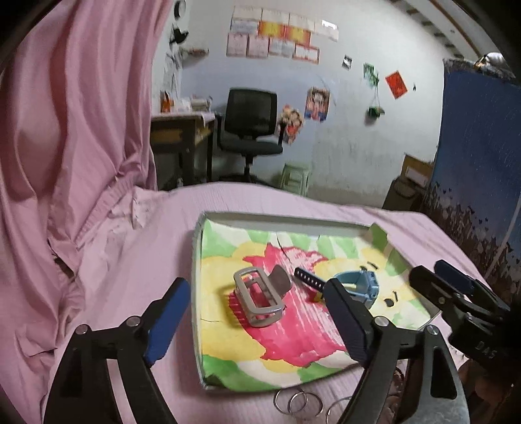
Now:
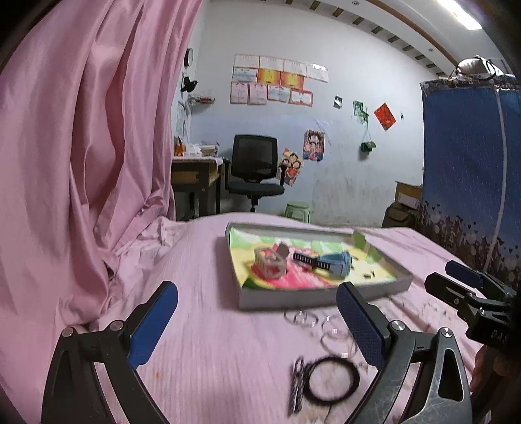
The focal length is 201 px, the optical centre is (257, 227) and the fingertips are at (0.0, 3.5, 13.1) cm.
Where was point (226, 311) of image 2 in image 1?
[187, 399]
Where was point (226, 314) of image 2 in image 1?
[187, 404]
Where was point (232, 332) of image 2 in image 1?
out of view
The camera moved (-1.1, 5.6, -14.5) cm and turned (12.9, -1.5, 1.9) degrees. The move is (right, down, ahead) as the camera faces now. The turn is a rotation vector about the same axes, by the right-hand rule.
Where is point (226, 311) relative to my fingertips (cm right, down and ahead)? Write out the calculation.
Match in image 1: (187, 399)
Lens distortion: too large to triangulate
Estimated depth ~ 22.1 cm
Right of the camera ~ -3.7 cm
Down from the camera ~ 9.9 cm
Offset = (right, down, depth) - fingertips = (-3.7, 9.9, 22.1) - (0.0, 3.5, 13.1) = (-3.7, 6.4, 9.0) cm
Between the fingers? no
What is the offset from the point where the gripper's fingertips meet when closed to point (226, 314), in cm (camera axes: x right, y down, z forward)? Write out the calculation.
Match in image 1: (187, 404)
Lens distortion: too large to triangulate
Estimated depth ~ 21.7 cm
Right of the camera ~ -3.6 cm
Down from the camera ~ 10.1 cm
Offset = (right, down, depth) - fingertips = (-3.6, 10.1, 21.7) - (0.0, 3.5, 13.1) = (-3.6, 6.6, 8.6) cm
Between the fingers? no
